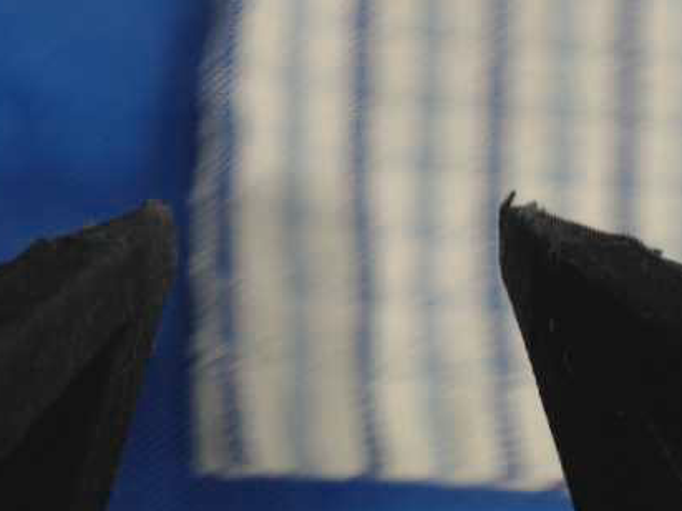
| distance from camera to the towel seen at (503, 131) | 214 mm. |
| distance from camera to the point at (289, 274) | 202 mm. |
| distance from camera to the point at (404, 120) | 209 mm. |
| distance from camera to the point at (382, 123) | 208 mm. |
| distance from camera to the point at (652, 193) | 220 mm. |
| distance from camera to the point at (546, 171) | 215 mm. |
